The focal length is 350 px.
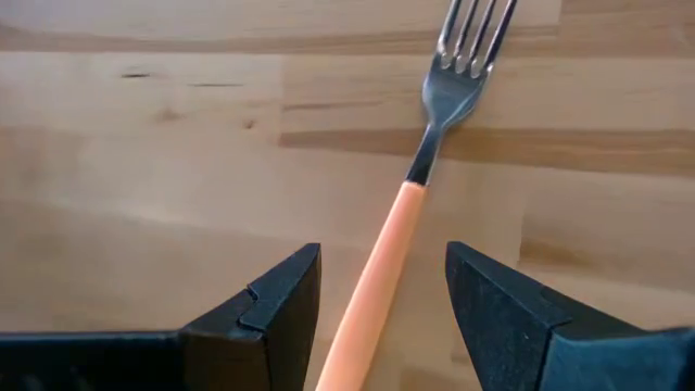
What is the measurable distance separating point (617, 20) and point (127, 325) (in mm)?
282

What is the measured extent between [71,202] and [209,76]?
117 mm

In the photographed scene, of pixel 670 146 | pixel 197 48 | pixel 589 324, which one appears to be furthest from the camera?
pixel 197 48

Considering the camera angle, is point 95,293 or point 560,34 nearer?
point 560,34

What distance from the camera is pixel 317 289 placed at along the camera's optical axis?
0.095 meters

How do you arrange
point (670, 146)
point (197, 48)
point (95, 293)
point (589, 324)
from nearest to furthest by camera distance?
point (589, 324) < point (670, 146) < point (197, 48) < point (95, 293)

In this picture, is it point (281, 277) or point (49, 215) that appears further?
point (49, 215)

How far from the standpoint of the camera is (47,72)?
204 millimetres

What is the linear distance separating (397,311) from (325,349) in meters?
0.042

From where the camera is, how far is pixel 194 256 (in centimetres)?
18.8

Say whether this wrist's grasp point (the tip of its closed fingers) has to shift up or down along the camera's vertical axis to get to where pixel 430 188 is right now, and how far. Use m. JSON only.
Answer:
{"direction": "up", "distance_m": 0.022}

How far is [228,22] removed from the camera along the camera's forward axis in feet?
0.572

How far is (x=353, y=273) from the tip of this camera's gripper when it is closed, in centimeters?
6.2

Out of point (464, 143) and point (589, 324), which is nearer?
point (589, 324)

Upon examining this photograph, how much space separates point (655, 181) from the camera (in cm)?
13.6

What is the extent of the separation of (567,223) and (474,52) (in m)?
0.081

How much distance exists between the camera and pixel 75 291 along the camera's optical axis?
0.687 feet

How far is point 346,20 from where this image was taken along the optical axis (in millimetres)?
160

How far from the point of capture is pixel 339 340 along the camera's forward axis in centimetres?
16.1

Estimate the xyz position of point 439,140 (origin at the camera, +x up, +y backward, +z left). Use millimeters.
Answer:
(24, -153, -37)

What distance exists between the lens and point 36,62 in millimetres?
205

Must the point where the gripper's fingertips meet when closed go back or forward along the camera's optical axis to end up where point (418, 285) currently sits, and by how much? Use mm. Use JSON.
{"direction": "forward", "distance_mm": 52}

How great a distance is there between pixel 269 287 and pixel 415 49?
125 millimetres

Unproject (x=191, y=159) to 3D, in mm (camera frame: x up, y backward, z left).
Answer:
(20, -185, 85)

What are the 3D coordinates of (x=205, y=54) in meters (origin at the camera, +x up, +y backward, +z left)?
(0.073, -0.179, 0.075)

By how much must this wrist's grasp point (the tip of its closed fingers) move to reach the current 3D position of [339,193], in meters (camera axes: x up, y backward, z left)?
(0.020, -0.058, 0.017)

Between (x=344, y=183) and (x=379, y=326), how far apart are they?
6.8 cm
